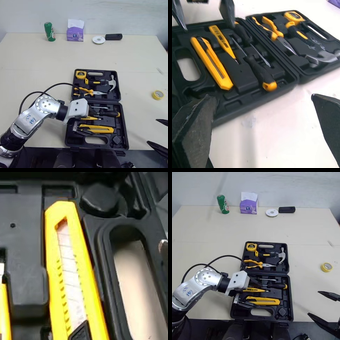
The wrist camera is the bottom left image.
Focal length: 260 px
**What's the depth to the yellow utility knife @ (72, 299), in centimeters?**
15.1 cm

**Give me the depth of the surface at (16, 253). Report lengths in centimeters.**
16.5 cm

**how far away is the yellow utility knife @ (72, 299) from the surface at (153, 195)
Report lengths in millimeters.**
115 mm

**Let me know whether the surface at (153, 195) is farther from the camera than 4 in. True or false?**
True

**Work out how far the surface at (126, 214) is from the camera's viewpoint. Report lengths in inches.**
8.3 in

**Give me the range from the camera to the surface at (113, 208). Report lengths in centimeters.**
19.9 cm

